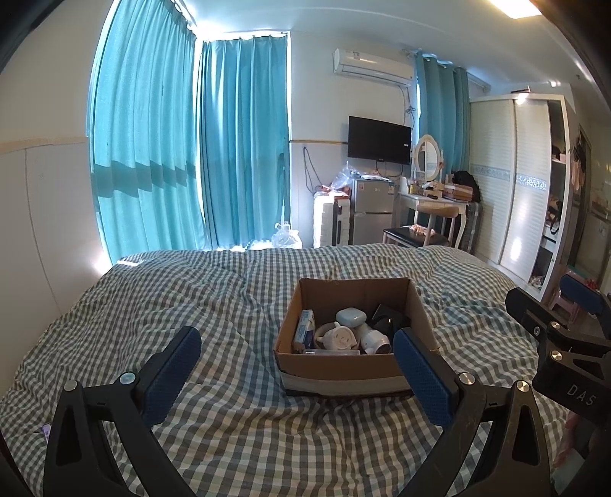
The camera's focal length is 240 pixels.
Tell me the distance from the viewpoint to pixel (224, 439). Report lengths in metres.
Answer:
0.201 metres
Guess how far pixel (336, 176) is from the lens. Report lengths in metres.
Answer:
2.216 metres
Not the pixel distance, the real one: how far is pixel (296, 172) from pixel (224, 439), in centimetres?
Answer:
233.6 centimetres
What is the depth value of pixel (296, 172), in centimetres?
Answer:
225.9 centimetres
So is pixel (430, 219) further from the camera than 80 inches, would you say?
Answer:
nope
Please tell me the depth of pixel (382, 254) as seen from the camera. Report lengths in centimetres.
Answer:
71.5 centimetres
